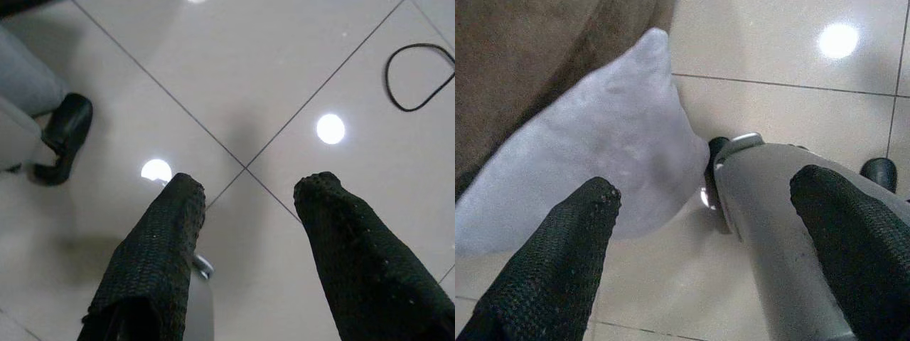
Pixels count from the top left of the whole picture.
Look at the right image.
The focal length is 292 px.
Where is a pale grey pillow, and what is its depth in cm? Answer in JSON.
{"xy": [590, 162], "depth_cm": 26.1}
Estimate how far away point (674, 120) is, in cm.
29.5
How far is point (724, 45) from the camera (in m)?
0.619
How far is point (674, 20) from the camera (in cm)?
62.8
